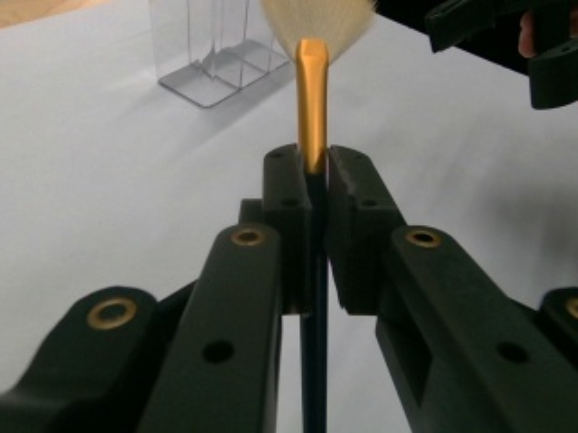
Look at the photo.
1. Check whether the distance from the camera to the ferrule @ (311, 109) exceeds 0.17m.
No
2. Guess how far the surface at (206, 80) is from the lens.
Approx. 33.1cm
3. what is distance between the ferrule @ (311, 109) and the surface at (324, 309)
Approx. 5.0cm
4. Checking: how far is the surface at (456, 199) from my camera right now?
Approx. 29.8cm
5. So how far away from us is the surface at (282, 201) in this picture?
Approx. 8.1cm
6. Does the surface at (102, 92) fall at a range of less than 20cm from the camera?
No
